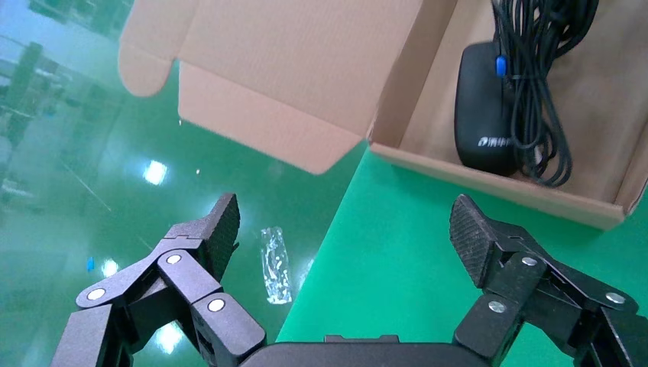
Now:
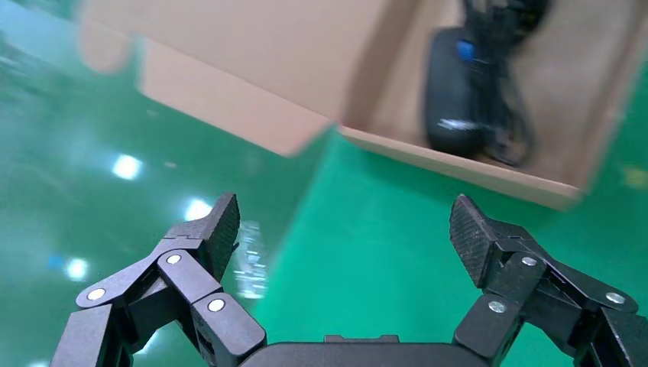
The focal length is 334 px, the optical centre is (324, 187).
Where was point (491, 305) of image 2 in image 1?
on the gripper
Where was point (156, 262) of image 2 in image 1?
on the gripper
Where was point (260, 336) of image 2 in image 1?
on the gripper
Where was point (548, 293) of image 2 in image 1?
on the gripper
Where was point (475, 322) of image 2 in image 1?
on the gripper
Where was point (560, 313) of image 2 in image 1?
on the gripper
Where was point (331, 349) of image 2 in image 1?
on the gripper
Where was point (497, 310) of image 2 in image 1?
on the gripper
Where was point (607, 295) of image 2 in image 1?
on the gripper
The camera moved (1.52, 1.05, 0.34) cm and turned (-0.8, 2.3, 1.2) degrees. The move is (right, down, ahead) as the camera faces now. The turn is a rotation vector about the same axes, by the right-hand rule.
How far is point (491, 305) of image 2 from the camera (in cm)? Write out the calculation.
Match in image 1: it moves with the camera, so can't triangulate
Depth by eye: about 8.4 cm
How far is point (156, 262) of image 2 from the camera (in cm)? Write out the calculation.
Match in image 1: it moves with the camera, so can't triangulate
Depth by eye: about 10.6 cm
